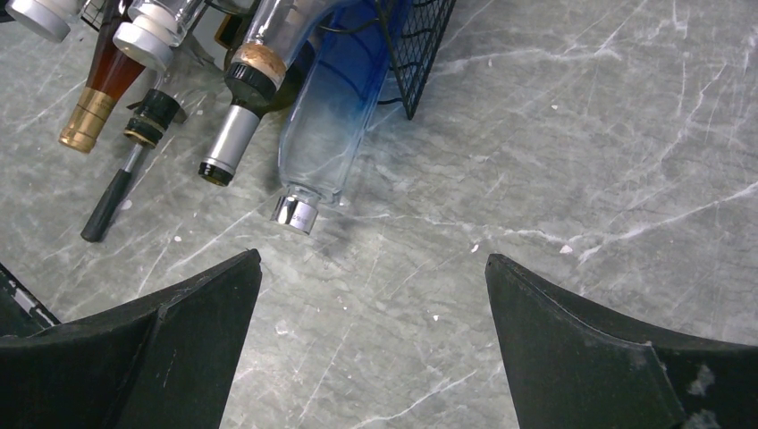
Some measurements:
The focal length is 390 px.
Which way is the black handle seen at (93, 232), left or right of the gripper jaws? Return JSON.
=> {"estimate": "left"}
What is the forward (approach-axis) distance from the jaw tips to the rack seen at (414, 49), in cm? No need to be exact. Return JSON.
=> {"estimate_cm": 30}
Measure the gap from the fingertips to the bottle seen at (114, 69). Answer in cm. No need to be exact. Return JSON.
=> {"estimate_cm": 41}
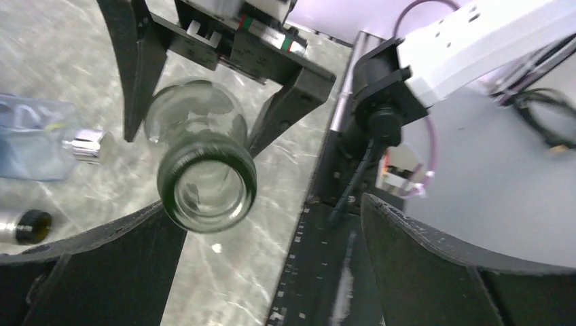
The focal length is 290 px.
Which way is the bottle seen at (47, 139), left or right of the gripper jaws? Return JSON.
=> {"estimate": "left"}
What is the forward (approach-axis) distance from the jaw tips to the bottle seen at (47, 139), in cm? No need to be exact. Return JSON.
=> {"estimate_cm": 9}
